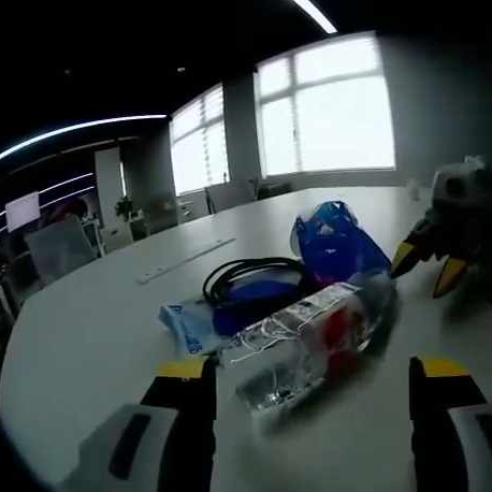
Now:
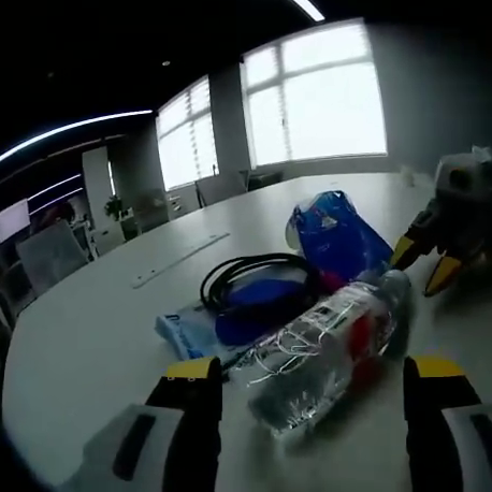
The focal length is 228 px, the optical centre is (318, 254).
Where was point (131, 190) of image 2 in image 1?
[143, 192]
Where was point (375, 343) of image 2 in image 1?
[352, 336]
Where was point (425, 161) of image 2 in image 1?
[433, 176]
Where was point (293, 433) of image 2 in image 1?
[270, 412]
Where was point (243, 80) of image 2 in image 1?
[256, 89]
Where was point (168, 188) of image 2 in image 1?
[178, 193]
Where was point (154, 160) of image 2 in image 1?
[166, 164]
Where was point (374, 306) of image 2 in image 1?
[352, 303]
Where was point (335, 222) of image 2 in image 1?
[332, 231]
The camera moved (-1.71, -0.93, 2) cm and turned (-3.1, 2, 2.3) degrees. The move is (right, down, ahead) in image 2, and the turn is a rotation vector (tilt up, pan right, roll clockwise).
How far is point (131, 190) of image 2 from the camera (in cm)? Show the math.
Match in image 1: (143, 192)
Lens distortion: too large to triangulate
Depth ≈ 407.4 cm
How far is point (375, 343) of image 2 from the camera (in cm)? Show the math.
Match in image 1: (352, 336)
Lens distortion: too large to triangulate
Depth ≈ 14.8 cm
